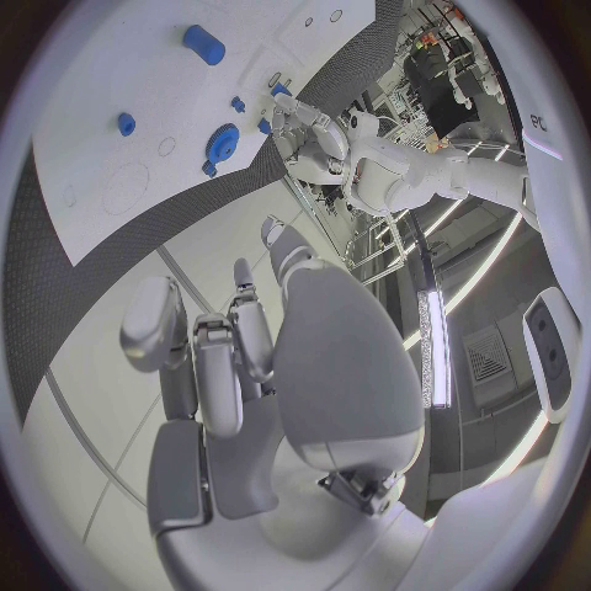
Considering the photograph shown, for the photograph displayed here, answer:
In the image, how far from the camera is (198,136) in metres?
0.178

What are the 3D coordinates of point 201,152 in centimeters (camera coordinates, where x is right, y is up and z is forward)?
(-14.5, 18.6, 21.0)

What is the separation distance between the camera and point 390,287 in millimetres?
2568

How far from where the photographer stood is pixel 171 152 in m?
0.159

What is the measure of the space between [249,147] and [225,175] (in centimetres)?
8.1

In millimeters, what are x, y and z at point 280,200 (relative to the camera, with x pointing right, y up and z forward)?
(-86, 630, 1293)

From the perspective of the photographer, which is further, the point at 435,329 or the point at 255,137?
the point at 435,329

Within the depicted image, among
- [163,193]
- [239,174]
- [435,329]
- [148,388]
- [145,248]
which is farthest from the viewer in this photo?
[148,388]

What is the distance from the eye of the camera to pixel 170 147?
151 mm

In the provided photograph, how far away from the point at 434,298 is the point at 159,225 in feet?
2.963

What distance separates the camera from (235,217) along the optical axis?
1.103 m

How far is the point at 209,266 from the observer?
1.022 meters

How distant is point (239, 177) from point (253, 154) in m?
0.085

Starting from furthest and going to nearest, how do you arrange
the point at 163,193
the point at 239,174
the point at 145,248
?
1. the point at 239,174
2. the point at 145,248
3. the point at 163,193

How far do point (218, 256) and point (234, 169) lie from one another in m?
0.788

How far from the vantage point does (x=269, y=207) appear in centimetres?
124.6

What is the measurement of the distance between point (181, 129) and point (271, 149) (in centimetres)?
32.7

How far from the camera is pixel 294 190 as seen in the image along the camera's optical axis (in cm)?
136.4

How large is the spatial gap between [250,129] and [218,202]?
0.235m

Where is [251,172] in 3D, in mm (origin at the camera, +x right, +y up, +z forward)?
(-121, 305, 459)

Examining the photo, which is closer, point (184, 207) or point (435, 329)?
point (184, 207)

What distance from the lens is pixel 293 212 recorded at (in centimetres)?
137.6

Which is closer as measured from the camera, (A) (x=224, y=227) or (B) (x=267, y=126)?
(B) (x=267, y=126)
